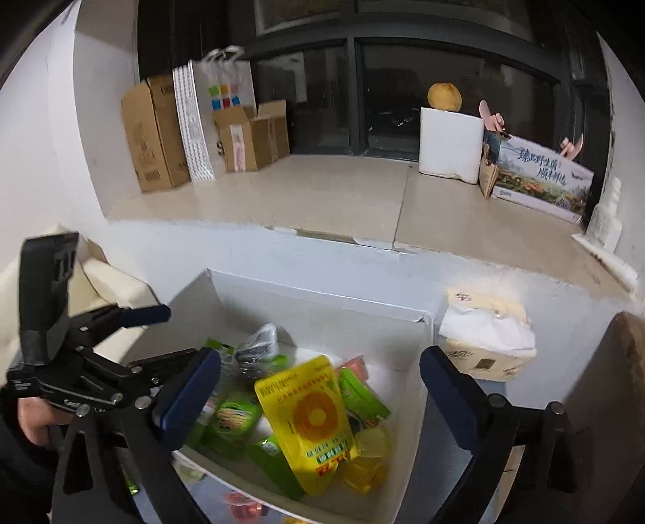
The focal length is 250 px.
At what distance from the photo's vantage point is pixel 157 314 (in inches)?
8.29

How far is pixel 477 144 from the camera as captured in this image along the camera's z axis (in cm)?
43.7

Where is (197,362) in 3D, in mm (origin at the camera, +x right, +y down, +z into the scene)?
(-51, 35, 92)

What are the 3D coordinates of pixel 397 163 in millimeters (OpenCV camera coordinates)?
(237, -341, 650)

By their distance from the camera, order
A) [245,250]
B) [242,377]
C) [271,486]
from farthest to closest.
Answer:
[245,250], [242,377], [271,486]

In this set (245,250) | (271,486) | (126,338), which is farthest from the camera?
(126,338)

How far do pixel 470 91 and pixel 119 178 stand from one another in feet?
3.884

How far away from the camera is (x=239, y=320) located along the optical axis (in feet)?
1.150

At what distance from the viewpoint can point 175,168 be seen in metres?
0.631

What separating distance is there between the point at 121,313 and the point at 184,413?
0.174m

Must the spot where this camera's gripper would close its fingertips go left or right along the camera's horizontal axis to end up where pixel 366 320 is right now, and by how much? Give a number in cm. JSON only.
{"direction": "right", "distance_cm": 5.0}

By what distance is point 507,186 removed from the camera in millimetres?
414

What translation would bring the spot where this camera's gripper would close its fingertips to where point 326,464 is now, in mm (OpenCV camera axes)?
(8, 141, 59)

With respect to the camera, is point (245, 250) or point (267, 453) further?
point (245, 250)

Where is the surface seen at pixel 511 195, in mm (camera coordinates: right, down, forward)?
(449, -194, 420)

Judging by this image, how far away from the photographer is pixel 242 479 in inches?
7.01

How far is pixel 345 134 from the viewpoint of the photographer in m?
0.730

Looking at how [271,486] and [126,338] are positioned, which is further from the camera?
[126,338]

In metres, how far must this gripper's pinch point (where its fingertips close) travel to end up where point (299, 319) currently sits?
0.169

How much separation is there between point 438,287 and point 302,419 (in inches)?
9.62

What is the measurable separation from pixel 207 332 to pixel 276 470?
0.213 meters

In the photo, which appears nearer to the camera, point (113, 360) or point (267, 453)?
point (267, 453)

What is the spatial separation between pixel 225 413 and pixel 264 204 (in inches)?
14.12

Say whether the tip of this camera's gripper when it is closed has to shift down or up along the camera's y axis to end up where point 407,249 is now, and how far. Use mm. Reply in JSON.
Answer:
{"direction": "up", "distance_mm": 75}

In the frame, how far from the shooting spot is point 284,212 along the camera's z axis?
1.338 feet

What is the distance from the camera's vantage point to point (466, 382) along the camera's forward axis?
0.076 meters

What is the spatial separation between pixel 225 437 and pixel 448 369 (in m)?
0.255
